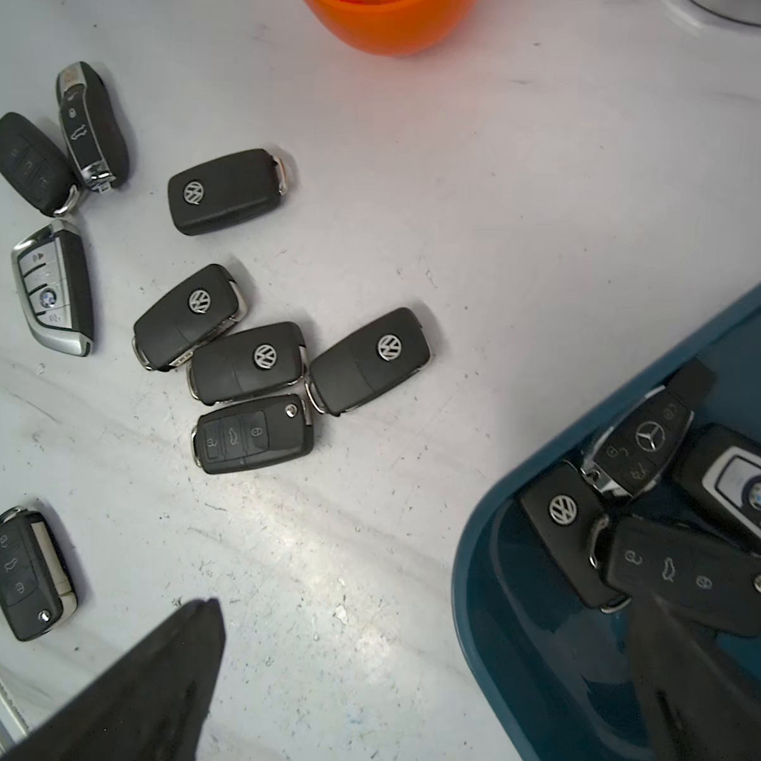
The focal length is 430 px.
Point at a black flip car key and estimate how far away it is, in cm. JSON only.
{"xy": [27, 160], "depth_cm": 25.8}
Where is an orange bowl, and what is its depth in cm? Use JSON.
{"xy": [395, 27], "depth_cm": 19.7}
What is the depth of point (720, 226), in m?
0.22
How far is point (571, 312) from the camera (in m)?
0.23
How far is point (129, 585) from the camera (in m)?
0.25
